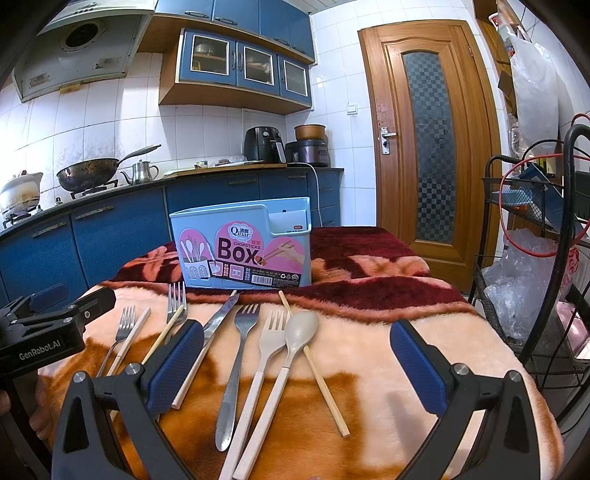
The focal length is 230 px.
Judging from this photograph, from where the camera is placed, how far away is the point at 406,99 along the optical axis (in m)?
1.018

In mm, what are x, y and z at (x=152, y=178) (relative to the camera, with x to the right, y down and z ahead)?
(-771, -420, 986)

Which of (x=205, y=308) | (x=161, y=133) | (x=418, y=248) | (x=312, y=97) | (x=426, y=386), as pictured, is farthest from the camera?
(x=312, y=97)

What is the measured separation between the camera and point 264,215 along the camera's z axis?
256mm

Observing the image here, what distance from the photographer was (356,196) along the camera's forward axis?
156.4 centimetres

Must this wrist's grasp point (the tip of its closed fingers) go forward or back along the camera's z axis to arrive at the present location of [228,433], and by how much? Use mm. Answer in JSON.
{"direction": "back", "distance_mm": 30}

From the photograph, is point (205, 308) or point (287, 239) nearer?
point (205, 308)

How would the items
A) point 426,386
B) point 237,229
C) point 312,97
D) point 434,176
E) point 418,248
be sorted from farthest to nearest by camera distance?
point 312,97
point 418,248
point 434,176
point 237,229
point 426,386

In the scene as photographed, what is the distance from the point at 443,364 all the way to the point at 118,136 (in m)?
1.453

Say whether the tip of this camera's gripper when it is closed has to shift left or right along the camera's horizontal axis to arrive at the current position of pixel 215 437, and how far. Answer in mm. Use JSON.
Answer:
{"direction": "left", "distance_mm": 49}

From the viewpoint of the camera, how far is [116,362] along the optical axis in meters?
0.141

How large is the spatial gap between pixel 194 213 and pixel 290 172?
1020mm

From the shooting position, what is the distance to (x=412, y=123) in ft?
3.497

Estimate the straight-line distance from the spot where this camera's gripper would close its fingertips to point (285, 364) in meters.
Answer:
0.050

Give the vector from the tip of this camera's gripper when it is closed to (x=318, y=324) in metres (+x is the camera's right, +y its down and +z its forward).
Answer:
(0.020, 0.026, 0.075)

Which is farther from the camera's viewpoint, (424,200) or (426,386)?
(424,200)

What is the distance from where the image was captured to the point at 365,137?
1.358m

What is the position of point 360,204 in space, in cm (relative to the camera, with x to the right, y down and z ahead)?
(46.8, -37.5, 156.0)

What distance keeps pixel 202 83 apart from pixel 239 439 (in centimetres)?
134.0

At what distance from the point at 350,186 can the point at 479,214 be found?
93.3cm

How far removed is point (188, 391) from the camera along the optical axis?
0.131m

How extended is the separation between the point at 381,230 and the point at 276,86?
130.5 centimetres

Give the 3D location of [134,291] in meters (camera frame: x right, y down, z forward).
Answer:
(-0.248, 0.054, 0.282)

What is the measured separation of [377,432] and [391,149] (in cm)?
145.1

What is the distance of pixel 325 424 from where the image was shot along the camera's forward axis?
4.16 inches

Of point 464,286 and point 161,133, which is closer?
point 161,133

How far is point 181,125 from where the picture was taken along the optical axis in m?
1.096
